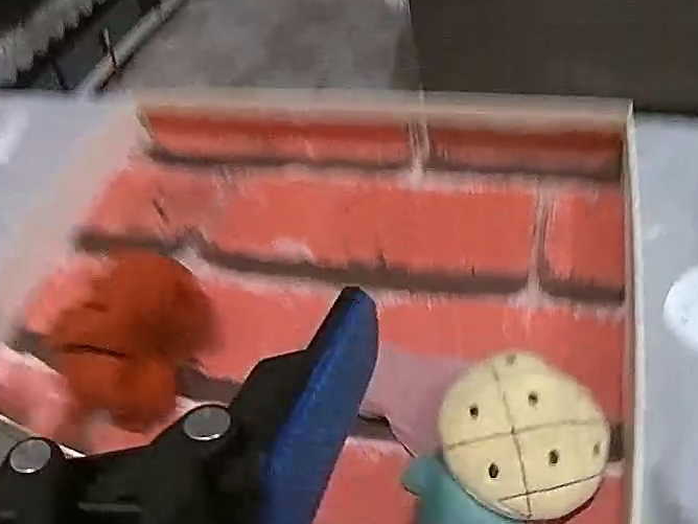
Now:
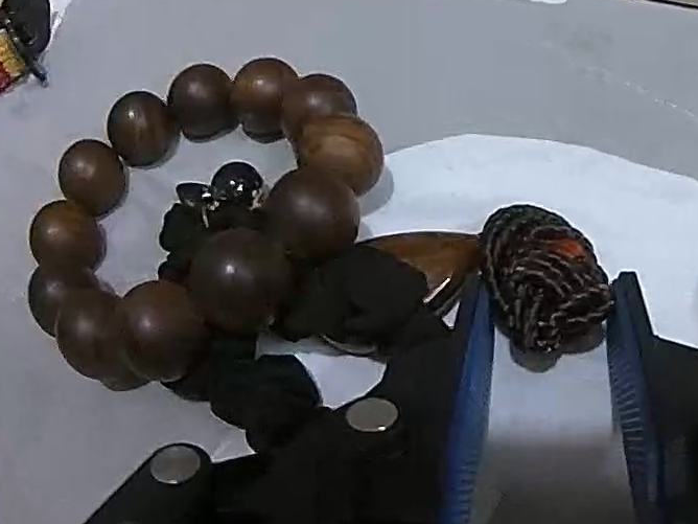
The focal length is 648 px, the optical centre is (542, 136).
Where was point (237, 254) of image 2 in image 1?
out of view
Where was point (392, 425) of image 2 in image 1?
on the gripper
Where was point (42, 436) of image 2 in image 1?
out of view
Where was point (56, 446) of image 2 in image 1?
out of view
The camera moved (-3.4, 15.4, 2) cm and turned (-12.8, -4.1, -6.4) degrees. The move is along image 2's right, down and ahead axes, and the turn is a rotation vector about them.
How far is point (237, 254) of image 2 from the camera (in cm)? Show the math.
In image 1: out of view, so can't triangulate
Depth by eye: about 10.7 cm
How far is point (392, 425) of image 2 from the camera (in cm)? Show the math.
In image 1: it moves with the camera, so can't triangulate
Depth by eye: about 6.9 cm
